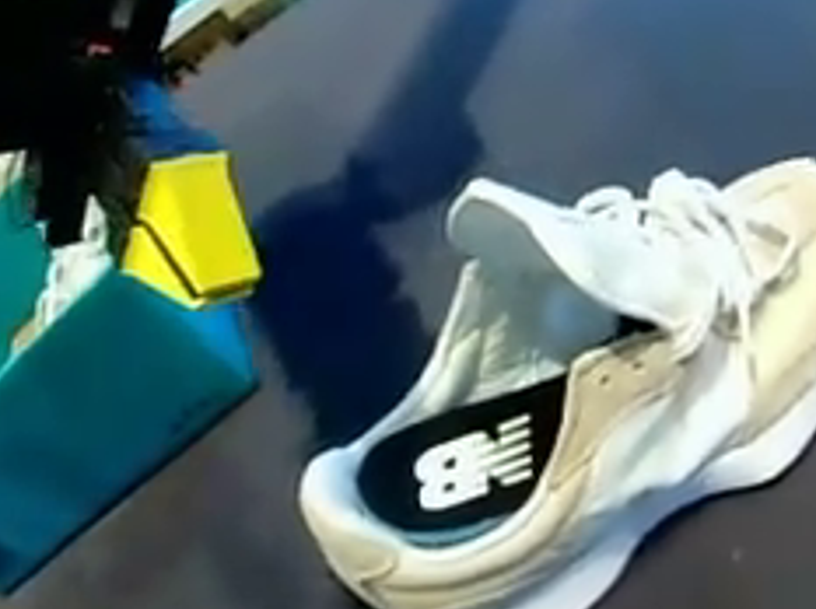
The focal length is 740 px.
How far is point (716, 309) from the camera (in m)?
0.25
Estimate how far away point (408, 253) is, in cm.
50.1
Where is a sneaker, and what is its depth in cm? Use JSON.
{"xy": [600, 393], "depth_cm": 24.2}
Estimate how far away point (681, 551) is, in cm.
30.5
